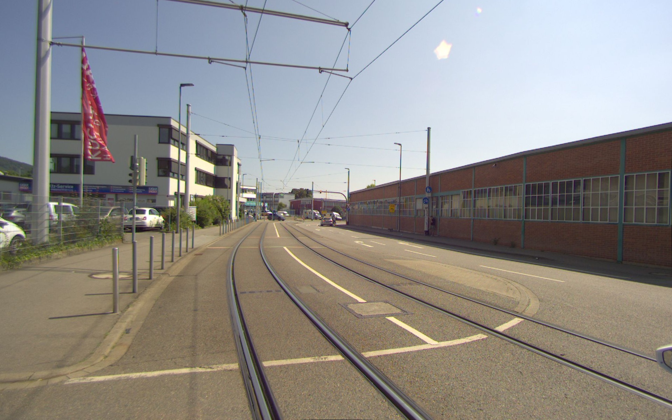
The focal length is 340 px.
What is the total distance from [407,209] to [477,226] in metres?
12.1

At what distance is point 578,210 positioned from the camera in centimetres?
1620

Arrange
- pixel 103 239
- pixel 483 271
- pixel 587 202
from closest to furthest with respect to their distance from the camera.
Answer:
1. pixel 483 271
2. pixel 103 239
3. pixel 587 202

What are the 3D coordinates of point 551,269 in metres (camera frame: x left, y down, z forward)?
(-6.91, 1.79, 11.18)

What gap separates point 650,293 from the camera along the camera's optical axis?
7873mm

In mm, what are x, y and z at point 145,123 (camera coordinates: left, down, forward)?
(20751, -9273, 37077)

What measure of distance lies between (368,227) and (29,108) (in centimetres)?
3455

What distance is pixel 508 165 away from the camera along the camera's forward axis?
67.6ft

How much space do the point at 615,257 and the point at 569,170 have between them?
170 inches

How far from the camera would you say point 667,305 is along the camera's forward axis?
6.57m

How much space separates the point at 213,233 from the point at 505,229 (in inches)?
702

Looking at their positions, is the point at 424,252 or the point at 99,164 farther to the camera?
the point at 99,164

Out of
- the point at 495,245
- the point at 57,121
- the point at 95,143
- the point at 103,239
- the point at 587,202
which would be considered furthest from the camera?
the point at 57,121

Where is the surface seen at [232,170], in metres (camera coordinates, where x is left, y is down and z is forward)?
(17.34, -6.57, 56.38)

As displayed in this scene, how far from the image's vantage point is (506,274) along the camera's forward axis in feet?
30.9

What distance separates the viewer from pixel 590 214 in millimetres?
15935

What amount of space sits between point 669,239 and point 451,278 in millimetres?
10716

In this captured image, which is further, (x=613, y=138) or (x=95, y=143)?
(x=613, y=138)

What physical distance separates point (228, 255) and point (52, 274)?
526 centimetres

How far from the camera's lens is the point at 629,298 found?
276 inches

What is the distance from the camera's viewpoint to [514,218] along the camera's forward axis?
1997cm

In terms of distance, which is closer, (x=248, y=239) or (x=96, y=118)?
(x=96, y=118)

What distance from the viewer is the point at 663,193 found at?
1311 centimetres
